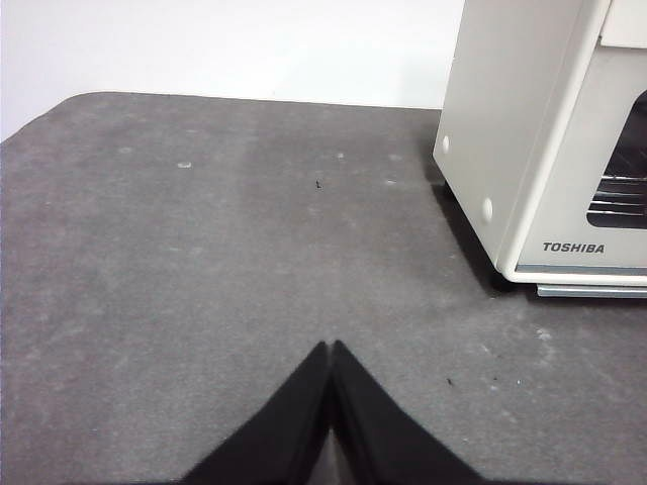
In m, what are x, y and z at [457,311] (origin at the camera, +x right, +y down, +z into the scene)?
(0.088, 0.048, 0.321)

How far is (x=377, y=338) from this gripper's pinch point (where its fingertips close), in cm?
17.6

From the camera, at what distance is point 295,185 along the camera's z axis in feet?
1.54

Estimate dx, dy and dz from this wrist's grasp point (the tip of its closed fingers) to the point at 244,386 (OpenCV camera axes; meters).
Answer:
(-0.049, 0.050, 0.133)

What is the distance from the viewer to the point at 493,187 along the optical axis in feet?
1.06

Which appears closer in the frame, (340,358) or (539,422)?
(340,358)

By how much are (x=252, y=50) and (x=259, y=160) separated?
233 mm

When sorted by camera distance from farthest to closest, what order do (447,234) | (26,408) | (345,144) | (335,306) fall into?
(345,144), (447,234), (335,306), (26,408)

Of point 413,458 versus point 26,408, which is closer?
point 413,458

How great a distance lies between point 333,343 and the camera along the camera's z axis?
287 mm

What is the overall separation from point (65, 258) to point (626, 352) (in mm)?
395

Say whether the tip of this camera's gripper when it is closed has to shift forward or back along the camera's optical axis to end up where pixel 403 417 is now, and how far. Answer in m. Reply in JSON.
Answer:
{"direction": "back", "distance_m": 0.044}

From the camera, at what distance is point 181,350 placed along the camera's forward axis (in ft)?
0.90

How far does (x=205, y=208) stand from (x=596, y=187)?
30.7cm

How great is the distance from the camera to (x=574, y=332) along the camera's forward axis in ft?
1.02

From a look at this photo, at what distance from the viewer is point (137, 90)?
0.68 meters

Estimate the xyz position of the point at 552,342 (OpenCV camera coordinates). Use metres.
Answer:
(0.145, 0.065, 0.303)

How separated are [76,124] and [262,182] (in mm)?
273

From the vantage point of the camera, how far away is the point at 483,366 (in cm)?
28.1

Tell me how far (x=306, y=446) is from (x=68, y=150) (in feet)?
1.70

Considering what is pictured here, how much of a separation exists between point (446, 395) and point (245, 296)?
0.481 feet

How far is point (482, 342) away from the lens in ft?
0.98

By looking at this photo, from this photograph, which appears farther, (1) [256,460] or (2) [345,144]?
(2) [345,144]

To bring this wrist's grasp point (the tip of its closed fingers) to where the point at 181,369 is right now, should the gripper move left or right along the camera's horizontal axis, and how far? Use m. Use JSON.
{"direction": "left", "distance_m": 0.086}

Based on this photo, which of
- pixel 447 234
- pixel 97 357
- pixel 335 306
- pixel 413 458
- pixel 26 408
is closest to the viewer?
pixel 413 458

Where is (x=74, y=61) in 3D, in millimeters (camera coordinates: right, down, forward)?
(-362, -257, 650)

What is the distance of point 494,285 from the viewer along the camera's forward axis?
34.8 cm
